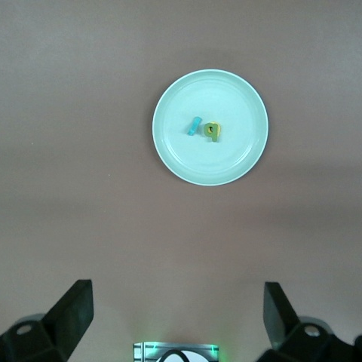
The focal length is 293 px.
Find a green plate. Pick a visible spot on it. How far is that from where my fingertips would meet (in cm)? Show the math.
Where the fingertips would meet: at (181, 288), depth ≈ 16.4 cm
Green plate: at (182, 155), depth ≈ 53.1 cm
Ahead = object depth − fingertip depth = 53.1 − 16.4 = 36.7 cm
Right of the fingertips ≈ -2.1 cm
Down from the fingertips ≈ -10.8 cm
Distance = √(ahead² + right² + down²) = √(36.7² + (-2.1)² + (-10.8)²) = 38.3 cm
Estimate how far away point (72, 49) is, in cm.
48.3
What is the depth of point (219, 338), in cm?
66.4
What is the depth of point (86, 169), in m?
0.54
